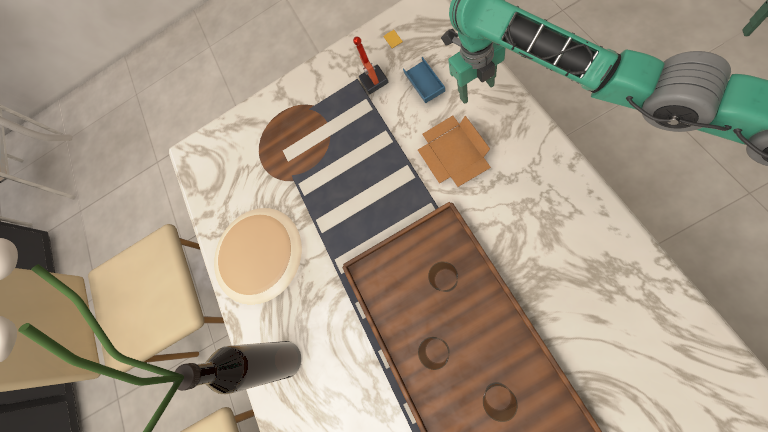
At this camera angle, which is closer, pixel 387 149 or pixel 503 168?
pixel 503 168

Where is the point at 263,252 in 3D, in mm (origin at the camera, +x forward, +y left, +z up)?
(1037, 338, -102)

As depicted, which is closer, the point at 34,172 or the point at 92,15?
the point at 92,15

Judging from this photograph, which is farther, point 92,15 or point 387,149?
point 92,15

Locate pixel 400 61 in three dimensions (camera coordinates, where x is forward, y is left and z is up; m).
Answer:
(1.132, -0.051, 0.473)

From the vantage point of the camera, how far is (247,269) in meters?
1.03

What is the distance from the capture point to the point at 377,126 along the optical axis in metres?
1.08

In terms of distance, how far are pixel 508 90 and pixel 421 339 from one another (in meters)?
0.70

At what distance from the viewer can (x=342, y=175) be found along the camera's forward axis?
3.483ft

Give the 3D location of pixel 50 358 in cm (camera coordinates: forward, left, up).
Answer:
(127.2, 114.8, -49.1)

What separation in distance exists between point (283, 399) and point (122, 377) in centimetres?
53.4

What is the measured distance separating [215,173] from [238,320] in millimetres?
475

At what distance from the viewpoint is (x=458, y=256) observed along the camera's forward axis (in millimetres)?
903

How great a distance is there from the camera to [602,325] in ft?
2.66

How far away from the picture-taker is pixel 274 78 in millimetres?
2257

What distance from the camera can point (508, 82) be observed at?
1.03m

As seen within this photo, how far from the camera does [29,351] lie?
1.23 metres

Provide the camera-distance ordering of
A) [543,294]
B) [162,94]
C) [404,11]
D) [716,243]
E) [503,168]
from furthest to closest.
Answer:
[162,94] > [716,243] > [404,11] > [503,168] > [543,294]

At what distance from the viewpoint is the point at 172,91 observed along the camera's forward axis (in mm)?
2437

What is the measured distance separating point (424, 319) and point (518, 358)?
22.1cm

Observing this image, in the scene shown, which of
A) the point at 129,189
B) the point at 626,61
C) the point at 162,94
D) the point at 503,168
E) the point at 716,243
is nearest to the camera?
the point at 626,61

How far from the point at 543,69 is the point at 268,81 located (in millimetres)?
1564

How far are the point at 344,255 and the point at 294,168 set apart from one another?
0.32 meters
